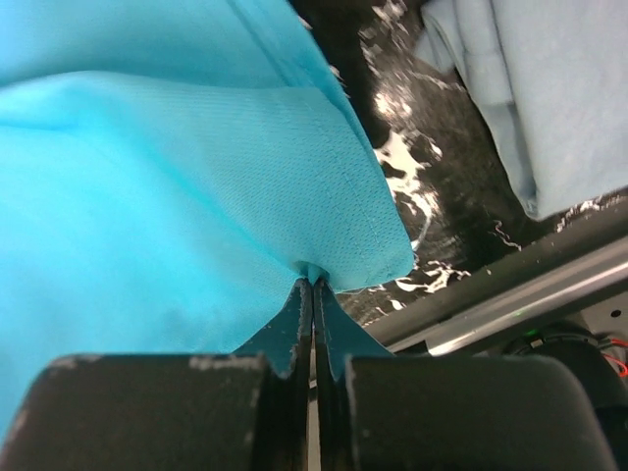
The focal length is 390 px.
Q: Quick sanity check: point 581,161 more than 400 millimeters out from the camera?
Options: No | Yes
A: No
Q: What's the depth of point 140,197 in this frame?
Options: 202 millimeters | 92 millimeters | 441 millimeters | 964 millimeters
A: 202 millimeters
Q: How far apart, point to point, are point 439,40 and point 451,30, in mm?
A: 11 millimeters
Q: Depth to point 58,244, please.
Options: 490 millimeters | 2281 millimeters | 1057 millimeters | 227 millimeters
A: 227 millimeters
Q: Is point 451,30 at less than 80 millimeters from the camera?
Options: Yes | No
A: No
